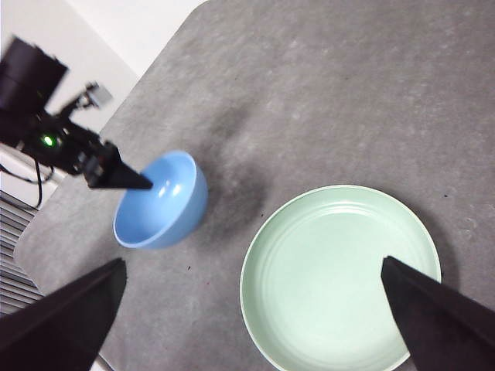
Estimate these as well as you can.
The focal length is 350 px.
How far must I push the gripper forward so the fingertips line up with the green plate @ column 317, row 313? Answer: Approximately 17.3 cm.
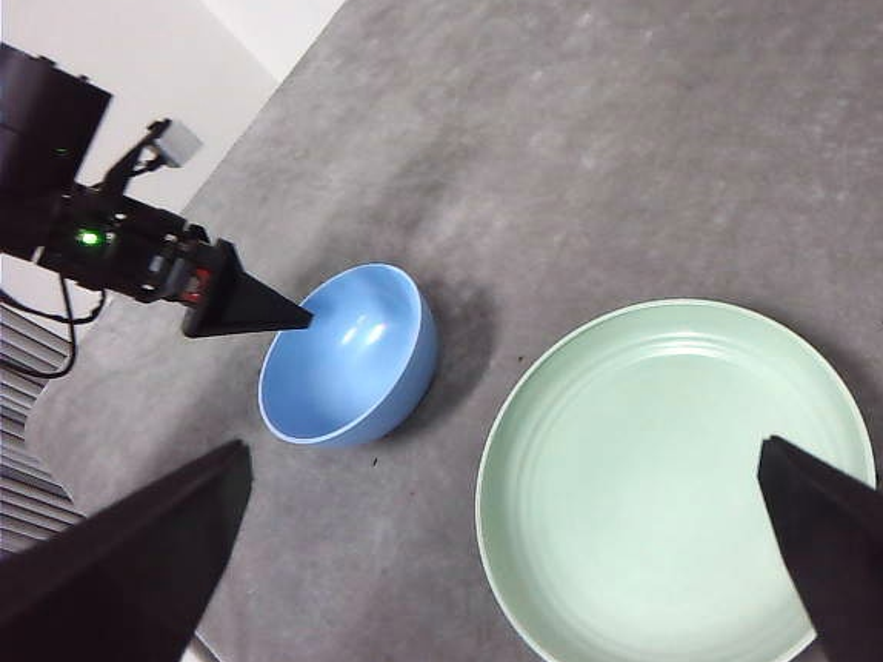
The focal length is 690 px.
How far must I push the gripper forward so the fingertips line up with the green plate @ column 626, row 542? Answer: Approximately 17.8 cm.
